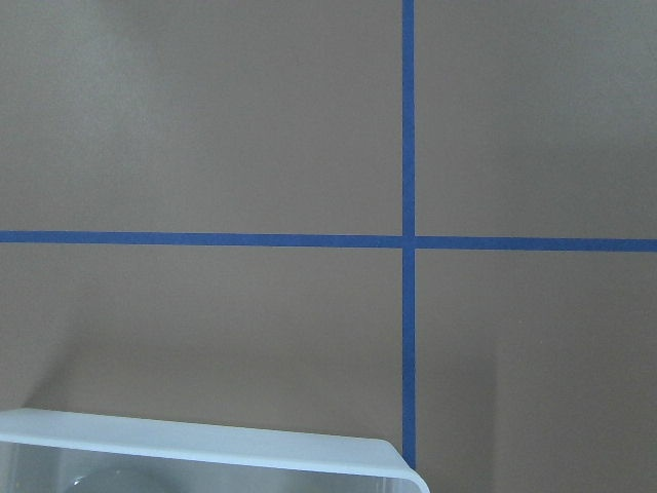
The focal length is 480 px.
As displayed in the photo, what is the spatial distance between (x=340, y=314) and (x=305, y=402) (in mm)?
73

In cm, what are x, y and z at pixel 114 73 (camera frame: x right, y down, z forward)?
(-18.5, -15.2, 41.2)

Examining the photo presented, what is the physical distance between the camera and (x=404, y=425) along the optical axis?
0.37 metres

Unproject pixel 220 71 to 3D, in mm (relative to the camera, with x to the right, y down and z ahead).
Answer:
(-93, -152, 408)

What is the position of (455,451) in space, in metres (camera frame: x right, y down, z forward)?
(0.096, 0.153, 0.362)

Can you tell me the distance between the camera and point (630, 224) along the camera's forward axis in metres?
0.38

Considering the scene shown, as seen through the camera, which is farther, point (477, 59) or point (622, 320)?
point (477, 59)

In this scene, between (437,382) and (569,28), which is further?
(569,28)

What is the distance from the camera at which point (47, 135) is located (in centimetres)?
40.7

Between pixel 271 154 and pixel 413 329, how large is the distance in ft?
0.60

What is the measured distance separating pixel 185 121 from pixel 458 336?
0.935 ft

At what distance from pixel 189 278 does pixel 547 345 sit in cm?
28.7

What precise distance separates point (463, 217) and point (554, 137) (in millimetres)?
100

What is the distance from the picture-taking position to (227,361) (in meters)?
0.38

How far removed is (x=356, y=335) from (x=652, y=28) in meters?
0.35

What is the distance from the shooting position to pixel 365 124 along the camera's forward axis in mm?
396

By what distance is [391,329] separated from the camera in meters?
0.38

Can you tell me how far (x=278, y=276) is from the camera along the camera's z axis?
384mm

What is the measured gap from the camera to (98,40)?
41.6 centimetres

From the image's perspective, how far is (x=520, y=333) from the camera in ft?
1.22

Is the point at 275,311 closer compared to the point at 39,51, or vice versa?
the point at 275,311
